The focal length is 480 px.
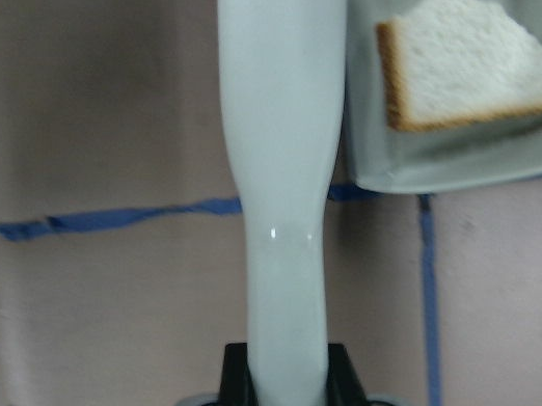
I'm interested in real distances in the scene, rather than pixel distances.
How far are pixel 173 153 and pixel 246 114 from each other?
0.345ft

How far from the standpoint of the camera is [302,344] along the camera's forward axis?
141 mm

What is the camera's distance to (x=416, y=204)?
28.9 centimetres

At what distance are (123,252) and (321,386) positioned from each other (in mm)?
144

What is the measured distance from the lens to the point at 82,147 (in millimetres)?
237

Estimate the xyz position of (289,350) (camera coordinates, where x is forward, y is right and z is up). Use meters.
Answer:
(0.141, 0.005, -0.043)

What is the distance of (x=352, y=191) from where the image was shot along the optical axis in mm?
278

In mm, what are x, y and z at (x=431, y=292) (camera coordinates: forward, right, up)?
(299, 98, -55)

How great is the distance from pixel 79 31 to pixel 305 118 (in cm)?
14.0

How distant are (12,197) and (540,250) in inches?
12.35

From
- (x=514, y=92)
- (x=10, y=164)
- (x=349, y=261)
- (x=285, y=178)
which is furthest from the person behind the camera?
(x=349, y=261)

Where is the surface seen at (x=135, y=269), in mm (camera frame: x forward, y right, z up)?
(251, -71, -35)

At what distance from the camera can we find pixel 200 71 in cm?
24.5

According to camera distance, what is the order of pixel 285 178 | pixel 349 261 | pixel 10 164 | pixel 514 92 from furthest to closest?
pixel 349 261
pixel 514 92
pixel 10 164
pixel 285 178

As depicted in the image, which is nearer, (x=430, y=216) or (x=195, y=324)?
(x=195, y=324)

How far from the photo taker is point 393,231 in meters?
0.287

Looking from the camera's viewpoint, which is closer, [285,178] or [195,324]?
[285,178]

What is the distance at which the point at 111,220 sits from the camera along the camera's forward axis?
245mm

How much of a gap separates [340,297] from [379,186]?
0.229 ft

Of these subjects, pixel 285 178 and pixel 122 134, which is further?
pixel 122 134

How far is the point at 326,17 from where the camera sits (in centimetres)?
15.3

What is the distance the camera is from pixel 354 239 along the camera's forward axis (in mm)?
282

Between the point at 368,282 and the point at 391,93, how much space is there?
4.39 inches
